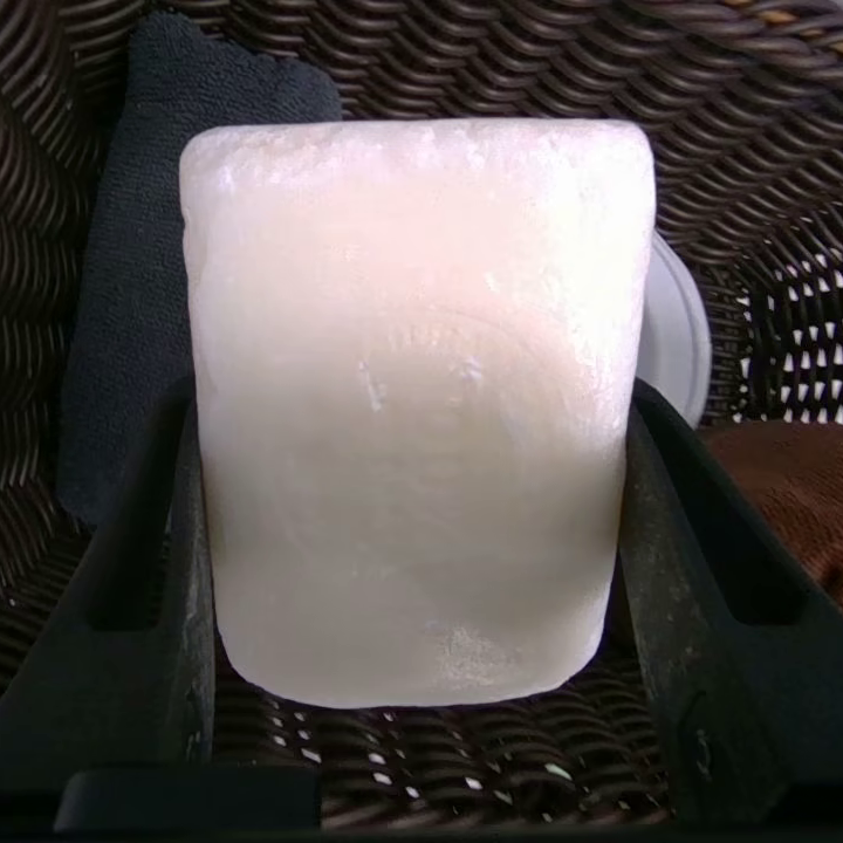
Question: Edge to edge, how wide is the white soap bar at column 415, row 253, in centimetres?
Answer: 5.5

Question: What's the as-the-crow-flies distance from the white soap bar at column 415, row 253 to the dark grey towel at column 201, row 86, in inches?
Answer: 4.9

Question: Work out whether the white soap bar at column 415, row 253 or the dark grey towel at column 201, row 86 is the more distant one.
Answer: dark grey towel

